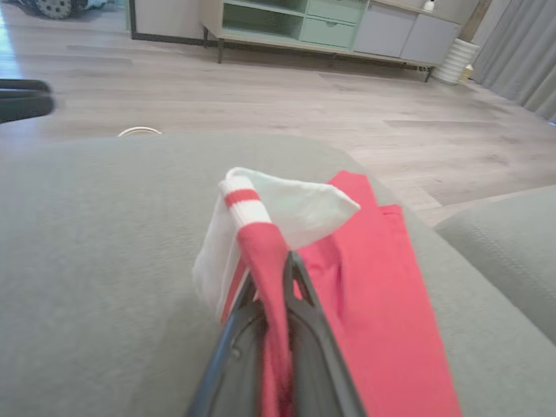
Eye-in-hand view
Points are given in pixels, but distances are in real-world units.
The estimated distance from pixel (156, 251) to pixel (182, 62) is six feet.
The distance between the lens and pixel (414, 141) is five feet.
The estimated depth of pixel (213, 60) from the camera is seven feet.
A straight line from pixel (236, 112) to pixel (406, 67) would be eight feet long.
